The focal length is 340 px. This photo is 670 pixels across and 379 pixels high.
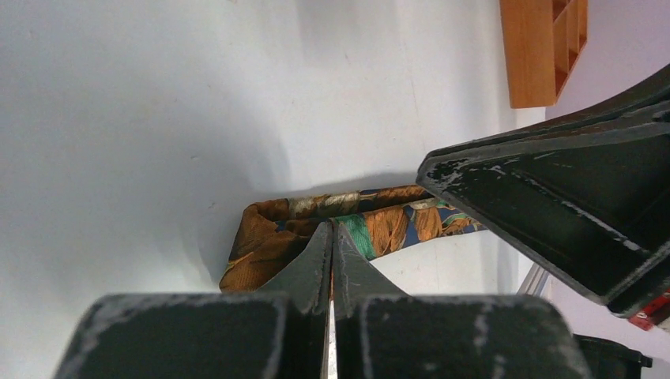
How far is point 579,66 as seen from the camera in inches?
23.04

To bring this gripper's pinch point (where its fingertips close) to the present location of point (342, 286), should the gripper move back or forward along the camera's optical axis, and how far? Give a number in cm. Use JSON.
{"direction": "back", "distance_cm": 7.0}

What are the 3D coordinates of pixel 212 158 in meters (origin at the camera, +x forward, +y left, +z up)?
(0.134, 0.049, 0.013)

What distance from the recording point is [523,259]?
21.01 inches

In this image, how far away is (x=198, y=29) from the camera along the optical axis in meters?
0.13

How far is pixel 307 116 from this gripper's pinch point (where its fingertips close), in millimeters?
60

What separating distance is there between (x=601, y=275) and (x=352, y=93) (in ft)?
0.47

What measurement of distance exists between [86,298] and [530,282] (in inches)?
24.20

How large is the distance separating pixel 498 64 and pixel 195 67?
362 millimetres

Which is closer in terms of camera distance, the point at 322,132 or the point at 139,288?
the point at 139,288

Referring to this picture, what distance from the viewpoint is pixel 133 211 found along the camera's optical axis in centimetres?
11.4

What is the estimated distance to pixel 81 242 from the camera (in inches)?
4.07

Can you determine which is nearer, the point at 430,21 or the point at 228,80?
the point at 228,80

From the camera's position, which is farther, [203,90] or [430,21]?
[430,21]

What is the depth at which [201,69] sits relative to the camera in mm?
128

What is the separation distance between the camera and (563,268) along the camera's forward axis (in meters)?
0.12

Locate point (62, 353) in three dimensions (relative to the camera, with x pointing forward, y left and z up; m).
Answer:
(0.102, 0.083, -0.049)

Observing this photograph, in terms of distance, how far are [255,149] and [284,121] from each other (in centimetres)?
2.1

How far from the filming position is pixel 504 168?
0.12 metres

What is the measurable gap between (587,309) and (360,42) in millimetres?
772

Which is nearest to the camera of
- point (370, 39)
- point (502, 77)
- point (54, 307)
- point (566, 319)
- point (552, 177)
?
point (54, 307)

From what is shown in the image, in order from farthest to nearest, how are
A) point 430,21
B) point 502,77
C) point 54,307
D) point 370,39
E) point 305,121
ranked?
point 502,77
point 430,21
point 370,39
point 305,121
point 54,307

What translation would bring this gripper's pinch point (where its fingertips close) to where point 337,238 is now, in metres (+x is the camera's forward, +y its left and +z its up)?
(-0.030, -0.003, 0.001)

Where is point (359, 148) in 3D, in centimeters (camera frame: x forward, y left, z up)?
(20.3, -1.3, 2.5)

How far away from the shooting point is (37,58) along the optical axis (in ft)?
0.30

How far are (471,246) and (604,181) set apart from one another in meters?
0.25

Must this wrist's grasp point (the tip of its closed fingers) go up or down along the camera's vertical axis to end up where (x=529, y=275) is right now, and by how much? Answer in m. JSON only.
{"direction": "down", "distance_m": 0.124}
